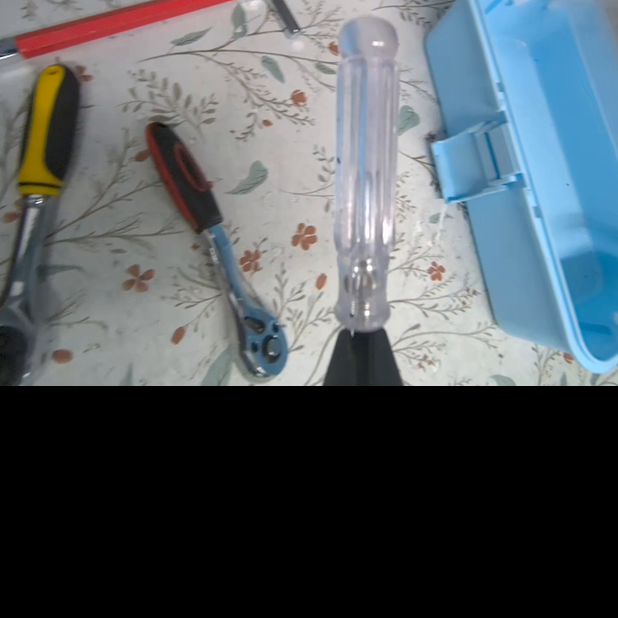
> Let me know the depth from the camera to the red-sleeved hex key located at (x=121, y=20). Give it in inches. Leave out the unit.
8.3
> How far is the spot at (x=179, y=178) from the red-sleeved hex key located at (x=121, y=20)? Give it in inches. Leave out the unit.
4.0
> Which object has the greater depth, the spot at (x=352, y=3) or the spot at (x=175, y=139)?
spot at (x=352, y=3)
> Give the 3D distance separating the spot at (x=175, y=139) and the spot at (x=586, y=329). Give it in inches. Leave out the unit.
11.9
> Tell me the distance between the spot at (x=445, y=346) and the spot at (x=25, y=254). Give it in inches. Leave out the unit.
9.8
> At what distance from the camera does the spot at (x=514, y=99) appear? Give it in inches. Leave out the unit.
11.5
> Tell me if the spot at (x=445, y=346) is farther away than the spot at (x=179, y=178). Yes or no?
Yes
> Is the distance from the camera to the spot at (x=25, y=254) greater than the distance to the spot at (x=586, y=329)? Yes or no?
No
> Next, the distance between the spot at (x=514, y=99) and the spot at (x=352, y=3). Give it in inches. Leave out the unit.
7.2
